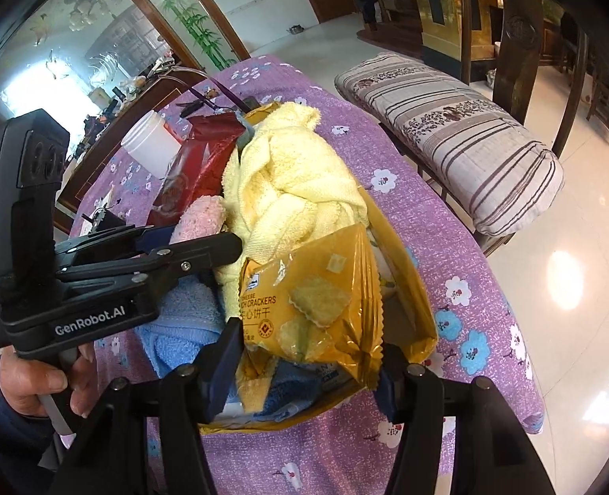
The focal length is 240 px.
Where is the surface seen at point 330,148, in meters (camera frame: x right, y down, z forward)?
(0.016, -0.060, 0.139)

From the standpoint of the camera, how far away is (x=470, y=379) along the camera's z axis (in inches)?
4.05

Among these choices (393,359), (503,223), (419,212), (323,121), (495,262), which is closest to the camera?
(393,359)

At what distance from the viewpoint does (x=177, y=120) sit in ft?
1.66

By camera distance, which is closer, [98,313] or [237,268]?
[98,313]

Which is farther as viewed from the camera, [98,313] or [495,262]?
[495,262]

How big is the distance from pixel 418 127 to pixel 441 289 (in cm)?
39.2

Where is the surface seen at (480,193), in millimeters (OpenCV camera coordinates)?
(274, -88, 299)

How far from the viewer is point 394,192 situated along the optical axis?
0.18 m

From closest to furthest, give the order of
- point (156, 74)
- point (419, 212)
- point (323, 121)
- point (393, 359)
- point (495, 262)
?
point (393, 359), point (419, 212), point (323, 121), point (495, 262), point (156, 74)

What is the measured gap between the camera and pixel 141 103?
0.86 m

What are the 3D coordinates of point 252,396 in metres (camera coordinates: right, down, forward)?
(-0.027, 0.076, 0.106)

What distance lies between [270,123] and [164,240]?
11.9cm

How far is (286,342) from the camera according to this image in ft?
0.30

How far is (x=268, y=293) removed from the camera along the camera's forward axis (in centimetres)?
10.3

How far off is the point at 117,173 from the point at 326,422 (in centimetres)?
76.2

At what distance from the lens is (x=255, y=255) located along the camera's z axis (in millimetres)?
122

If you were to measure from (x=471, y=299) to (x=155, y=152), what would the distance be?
0.44 m

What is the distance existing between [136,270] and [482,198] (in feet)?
1.37

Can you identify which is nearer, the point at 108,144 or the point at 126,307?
the point at 126,307

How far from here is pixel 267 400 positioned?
0.371ft

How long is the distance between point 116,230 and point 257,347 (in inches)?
5.59

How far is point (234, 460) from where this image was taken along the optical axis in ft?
0.41
